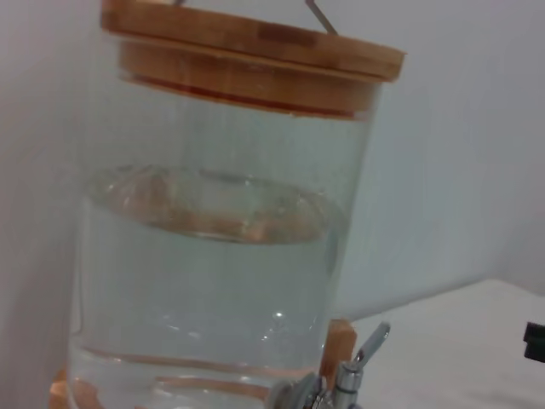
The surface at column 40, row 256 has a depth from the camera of 33.5 centimeters.
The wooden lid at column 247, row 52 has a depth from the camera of 19.8 centimeters.
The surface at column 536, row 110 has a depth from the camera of 75.5 centimeters.
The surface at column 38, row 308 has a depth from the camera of 34.9 centimeters.
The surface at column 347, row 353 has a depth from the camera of 34.6 centimeters.
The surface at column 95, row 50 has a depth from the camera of 30.8 centimeters.
